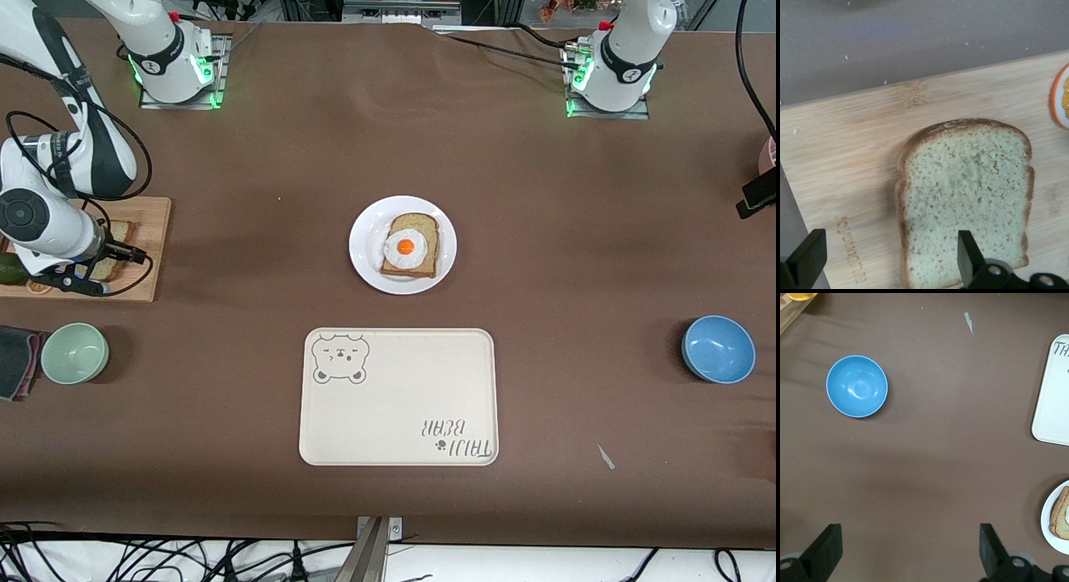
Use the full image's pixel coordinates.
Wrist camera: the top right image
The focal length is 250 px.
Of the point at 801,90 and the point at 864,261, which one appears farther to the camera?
the point at 864,261

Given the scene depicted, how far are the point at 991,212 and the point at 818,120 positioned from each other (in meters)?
0.14

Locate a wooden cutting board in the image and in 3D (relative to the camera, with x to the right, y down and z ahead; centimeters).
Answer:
(851,147), at (-5.1, 0.2, 17.2)

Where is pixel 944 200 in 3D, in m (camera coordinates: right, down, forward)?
(0.015, 0.041, 0.184)

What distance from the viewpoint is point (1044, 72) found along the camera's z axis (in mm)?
193

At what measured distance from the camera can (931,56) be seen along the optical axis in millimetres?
181

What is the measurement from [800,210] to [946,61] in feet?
0.50

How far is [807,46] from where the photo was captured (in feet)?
0.52

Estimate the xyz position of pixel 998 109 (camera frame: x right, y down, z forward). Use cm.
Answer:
(5.6, -2.6, 19.3)

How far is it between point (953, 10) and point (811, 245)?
17.4 cm

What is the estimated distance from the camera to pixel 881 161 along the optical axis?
18.1 centimetres

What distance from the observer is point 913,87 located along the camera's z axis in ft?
0.56

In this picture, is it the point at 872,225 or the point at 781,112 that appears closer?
the point at 781,112

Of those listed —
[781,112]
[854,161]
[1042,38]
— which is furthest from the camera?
[1042,38]

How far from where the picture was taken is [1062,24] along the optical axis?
19.9cm

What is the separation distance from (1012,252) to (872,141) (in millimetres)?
155

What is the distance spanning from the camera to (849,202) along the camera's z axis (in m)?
0.18

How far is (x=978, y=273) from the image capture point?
0.11 metres
